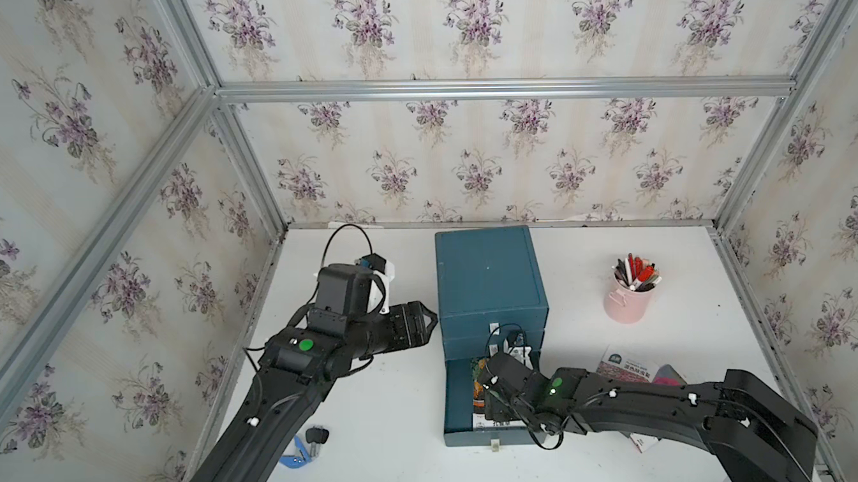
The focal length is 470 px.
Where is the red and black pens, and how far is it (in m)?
(631, 271), 1.001 m
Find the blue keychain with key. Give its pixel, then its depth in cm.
(316, 437), 84.3 cm
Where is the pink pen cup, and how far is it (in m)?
(626, 305), 0.973 m
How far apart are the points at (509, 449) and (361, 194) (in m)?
0.713
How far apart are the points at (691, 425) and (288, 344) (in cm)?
44.0
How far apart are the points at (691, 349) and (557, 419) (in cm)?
52.3
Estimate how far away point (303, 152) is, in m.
1.096
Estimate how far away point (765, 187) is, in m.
1.116
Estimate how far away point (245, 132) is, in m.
1.039
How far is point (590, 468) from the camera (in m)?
0.844
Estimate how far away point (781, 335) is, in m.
1.059
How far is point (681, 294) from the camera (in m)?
1.104
